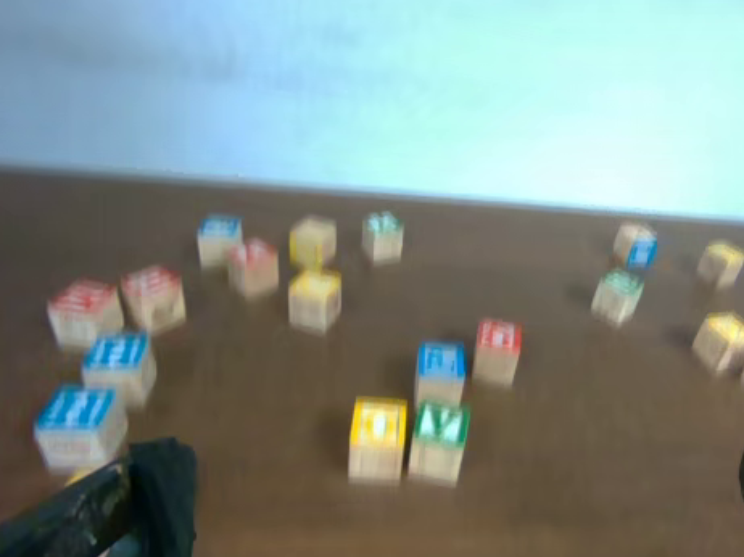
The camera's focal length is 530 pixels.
<question>To nest the small cube located at (119, 366) onto the block located at (380, 414), which horizontal direction must the small cube located at (119, 366) move as the camera sees it: right or left?</question>
<answer>right</answer>
<question>Suppose the small cube located at (119, 366) and the block located at (380, 414) swapped positions. From the camera's view, which side of the block located at (380, 414) would the small cube located at (119, 366) sit on, left or right?</question>
<answer>right</answer>
